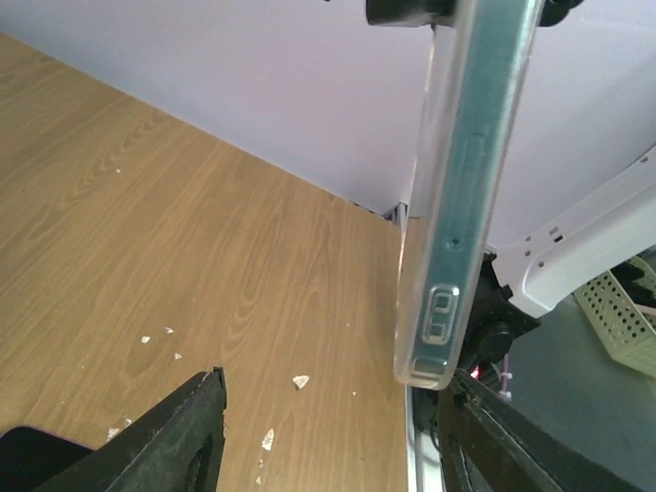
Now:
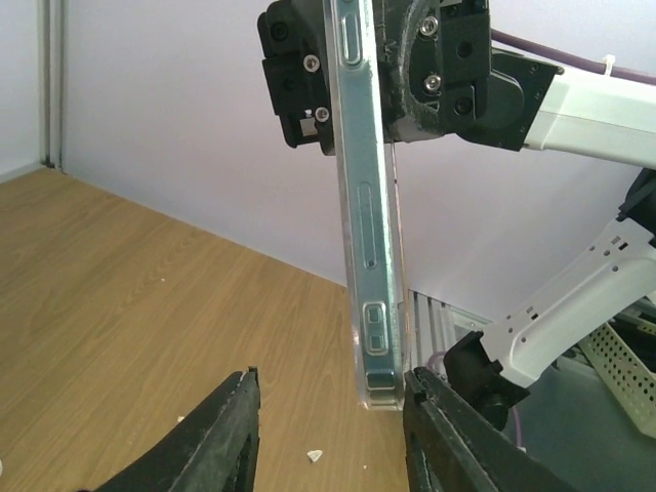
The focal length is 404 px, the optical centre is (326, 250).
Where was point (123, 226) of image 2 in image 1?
[64, 98]
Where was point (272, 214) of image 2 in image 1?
[252, 102]
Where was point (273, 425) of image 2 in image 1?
[254, 348]
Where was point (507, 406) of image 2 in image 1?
[513, 336]
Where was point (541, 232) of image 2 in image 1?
[556, 149]
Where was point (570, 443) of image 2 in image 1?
[549, 368]
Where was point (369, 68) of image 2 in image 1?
moved
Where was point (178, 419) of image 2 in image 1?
[142, 340]
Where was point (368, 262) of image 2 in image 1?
moved
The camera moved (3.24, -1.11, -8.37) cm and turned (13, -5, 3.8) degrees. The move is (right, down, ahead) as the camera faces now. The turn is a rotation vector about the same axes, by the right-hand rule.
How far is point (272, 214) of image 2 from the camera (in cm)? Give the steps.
Match in image 1: (252, 102)
Lens distortion: small
Without the rotation = (252, 102) rotated by (-13, 5, -3.8) degrees = (285, 204)
Shift in x = 285 - 272 = 13 px
Pixels from centre = 285 - 326 = -41 px
Depth = (focal length * move right - pixels from centre * move ahead) / shift = (404 * 3.24 - (-41) * (-8.37)) / 13 = (1308.96 - 343.17) / 13 = 965.79 / 13 = 74.3 cm
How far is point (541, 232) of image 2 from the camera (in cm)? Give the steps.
Match in image 1: (556, 149)
Lens distortion: small
Without the rotation = (556, 149) rotated by (-13, 5, -3.8) degrees = (592, 224)
Shift in x = 592 - 541 = 51 px
Pixels from centre = 592 - 326 = 266 px
Depth = (focal length * move right - pixels from centre * move ahead) / shift = (404 * 3.24 - 266 * (-8.37)) / 51 = (1308.96 - (-2226.42)) / 51 = 3535.38 / 51 = 69.3 cm
